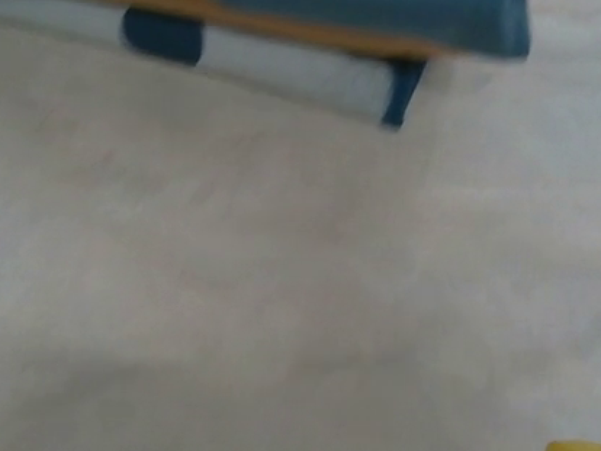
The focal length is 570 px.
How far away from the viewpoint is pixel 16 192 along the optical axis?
170 millimetres

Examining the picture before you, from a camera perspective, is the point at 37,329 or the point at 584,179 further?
the point at 584,179

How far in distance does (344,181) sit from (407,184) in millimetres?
20

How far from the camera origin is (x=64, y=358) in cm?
14.2

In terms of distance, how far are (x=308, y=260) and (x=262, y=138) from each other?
0.05m

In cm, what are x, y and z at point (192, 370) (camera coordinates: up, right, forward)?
(-3.8, -2.8, 14.5)

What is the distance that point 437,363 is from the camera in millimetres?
153

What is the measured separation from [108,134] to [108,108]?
0.01 meters

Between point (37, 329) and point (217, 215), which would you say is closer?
point (37, 329)

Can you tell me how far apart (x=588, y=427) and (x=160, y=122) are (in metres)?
0.15

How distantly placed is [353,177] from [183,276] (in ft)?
0.21

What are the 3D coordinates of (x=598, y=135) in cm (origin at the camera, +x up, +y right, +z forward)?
(3.0, 10.0, 20.4)

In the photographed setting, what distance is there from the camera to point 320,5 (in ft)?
0.47

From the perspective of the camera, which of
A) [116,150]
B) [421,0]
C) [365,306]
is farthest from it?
[116,150]

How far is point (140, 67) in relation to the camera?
20.4 centimetres

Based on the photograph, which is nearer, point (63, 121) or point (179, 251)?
point (179, 251)

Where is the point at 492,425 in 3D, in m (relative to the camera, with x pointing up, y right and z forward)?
(-0.050, 0.048, 0.145)

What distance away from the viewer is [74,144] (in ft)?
0.60

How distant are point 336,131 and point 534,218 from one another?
6.8 cm

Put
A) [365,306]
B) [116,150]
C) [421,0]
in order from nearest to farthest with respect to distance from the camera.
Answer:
[421,0] < [365,306] < [116,150]

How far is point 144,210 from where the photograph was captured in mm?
170

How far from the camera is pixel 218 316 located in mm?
153

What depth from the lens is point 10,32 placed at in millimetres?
209
